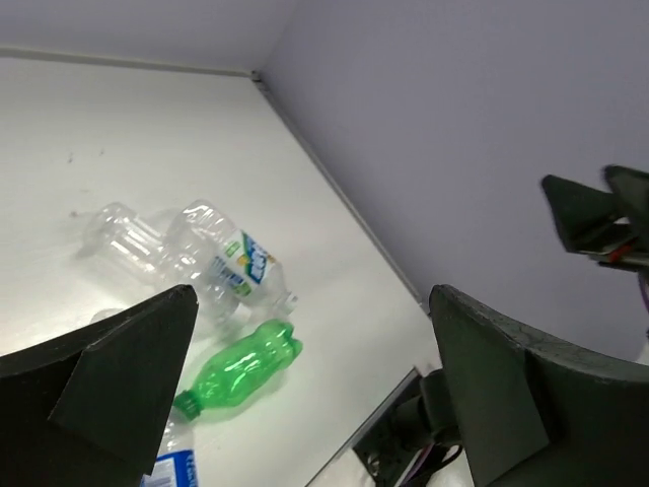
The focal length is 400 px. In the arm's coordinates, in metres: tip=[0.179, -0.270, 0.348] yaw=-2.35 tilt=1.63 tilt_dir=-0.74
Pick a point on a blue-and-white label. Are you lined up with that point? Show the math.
Blue-and-white label: at (174, 471)
Going straight down, the gripper lands at: (115, 480)
Error right in the image: about 0.036 m
Error up in the image: about 0.000 m
Image right, in the arm's axes = (cos(yaw), sin(yaw)) = (cos(-2.35), sin(-2.35)) = (-0.703, -0.711)
Image up, in the arm's axes = (-sin(yaw), cos(yaw)) = (0.711, -0.703)
Move = error right * image right + error up * image up = 0.036 * (-0.703, -0.711) + 0.000 * (0.711, -0.703) = (-0.025, -0.026) m
Target = tip + move = (0.179, -0.270) + (-0.025, -0.026) = (0.154, -0.296) m
Distance to move = sqrt((-0.025)^2 + (-0.026)^2) = 0.036 m
Lined up (within 0.02 m)? 0.036 >= 0.02, so no
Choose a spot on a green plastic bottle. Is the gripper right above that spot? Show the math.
Green plastic bottle: at (241, 367)
Going straight down, the gripper lands at: (115, 480)
Error right in the image: about 0.088 m
Error up in the image: about 0.118 m
Image right, in the arm's axes = (cos(yaw), sin(yaw)) = (cos(-2.35), sin(-2.35)) = (-0.703, -0.711)
Image up, in the arm's axes = (-sin(yaw), cos(yaw)) = (0.711, -0.703)
Move = error right * image right + error up * image up = 0.088 * (-0.703, -0.711) + 0.118 * (0.711, -0.703) = (0.022, -0.146) m
Target = tip + move = (0.179, -0.270) + (0.022, -0.146) = (0.201, -0.416) m
Distance to move = sqrt(0.022^2 + (-0.146)^2) = 0.148 m
Lined up (within 0.02 m)? 0.148 >= 0.02, so no
